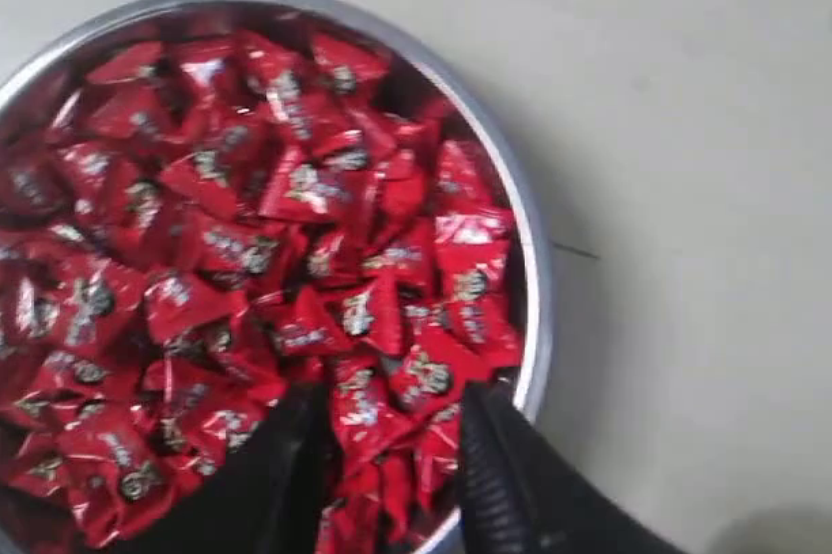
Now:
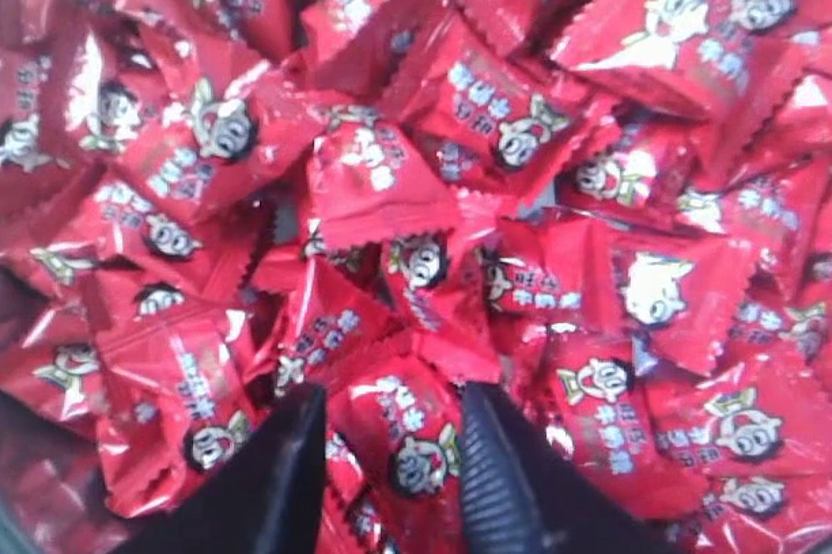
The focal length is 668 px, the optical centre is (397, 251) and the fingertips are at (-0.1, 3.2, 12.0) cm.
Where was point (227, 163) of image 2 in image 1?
[102, 316]
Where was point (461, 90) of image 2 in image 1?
[213, 244]
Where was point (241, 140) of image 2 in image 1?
[106, 302]
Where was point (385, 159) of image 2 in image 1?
[183, 289]
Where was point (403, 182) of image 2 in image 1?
[194, 298]
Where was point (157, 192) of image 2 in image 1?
[70, 344]
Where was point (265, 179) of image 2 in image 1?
[125, 319]
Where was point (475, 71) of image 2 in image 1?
[216, 232]
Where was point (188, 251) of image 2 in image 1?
[101, 377]
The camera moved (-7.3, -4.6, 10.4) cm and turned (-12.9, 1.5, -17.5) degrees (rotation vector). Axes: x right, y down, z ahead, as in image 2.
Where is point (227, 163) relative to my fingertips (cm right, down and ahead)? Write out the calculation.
Match in image 1: (102, 316)
Lens distortion: small
With the camera's turn undone = (102, 316) rotated by (12.9, -1.5, 17.5) degrees = (92, 69)
Disparity in x = 92 - 227 = -135 px
Pixels from centre = 92 - 397 = -305 px
Depth = (focal length · move right - pixels from centre · move ahead) / disparity = (668 · (-7.3) - (-305) · 10.4) / (-135) = (-4876.4 - (-3172)) / (-135) = -1704.4 / (-135) = 12.6 cm
Right of the camera = (x - centre x) · depth / focal length = (227 - 397) · 12.6 / 668 = -3.2 cm
Down from the camera = (y - centre y) · depth / focal length = (163 - 251) · 12.6 / 668 = -1.7 cm
From the fingertips = (right, down, depth) - fingertips = (-3.2, -1.7, 12.6) - (-0.1, 3.2, 12.0) = (-3.1, -4.9, 0.6) cm
Between the fingers? no
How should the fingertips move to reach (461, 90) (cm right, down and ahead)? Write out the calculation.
Match in image 1: (213, 244)
Lens distortion: small
With the camera's turn undone = (213, 244) rotated by (12.9, -1.5, 17.5) degrees = (222, 31)
Disparity in x = 222 - 461 = -239 px
Pixels from centre = 222 - 397 = -175 px
Depth = (focal length · move right - pixels from centre · move ahead) / disparity = (668 · (-7.3) - (-175) · 10.4) / (-239) = (-4876.4 - (-1820)) / (-239) = -3056.4 / (-239) = 12.8 cm
Right of the camera = (x - centre x) · depth / focal length = (461 - 397) · 12.8 / 668 = 1.2 cm
Down from the camera = (y - centre y) · depth / focal length = (90 - 251) · 12.8 / 668 = -3.1 cm
From the fingertips = (right, down, depth) - fingertips = (1.2, -3.1, 12.8) - (-0.1, 3.2, 12.0) = (1.3, -6.3, 0.8) cm
Between the fingers? no
